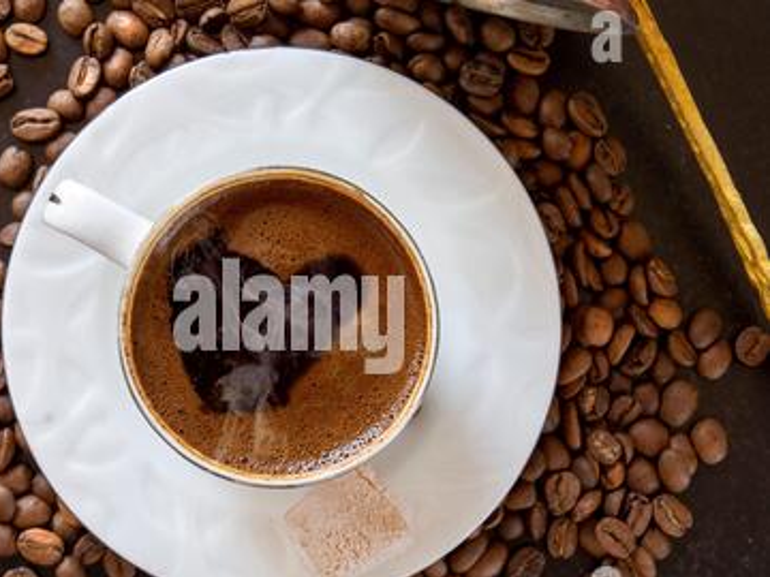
Set the gripper width for the cup handle at (97,221): how wide is it? [mm] Answer in JSON.
Answer: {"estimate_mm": 11}
Set the gripper width for the white saucer at (443,229): how wide is it? [mm] Answer in JSON.
Answer: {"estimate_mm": 121}
Tell me how far into the scene the white saucer at (443,229) sits, measured from the camera. [mm] Answer in JSON.
Answer: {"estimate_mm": 412}
